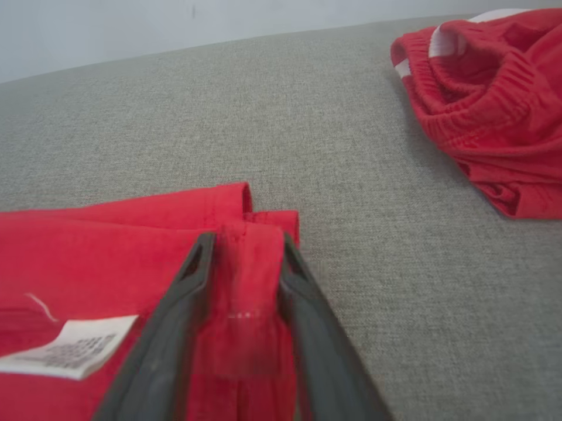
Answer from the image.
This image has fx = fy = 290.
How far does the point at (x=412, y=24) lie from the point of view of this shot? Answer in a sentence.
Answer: That's 31.0cm.
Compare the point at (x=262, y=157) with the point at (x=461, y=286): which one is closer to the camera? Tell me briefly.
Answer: The point at (x=461, y=286), it seems.
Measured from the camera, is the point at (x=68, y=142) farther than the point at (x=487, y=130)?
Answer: yes
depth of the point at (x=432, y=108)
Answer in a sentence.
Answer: That's 14.8cm.
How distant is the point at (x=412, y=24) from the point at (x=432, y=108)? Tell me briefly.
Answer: ~22.0cm
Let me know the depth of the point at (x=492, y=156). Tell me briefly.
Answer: Depth: 13.3cm.
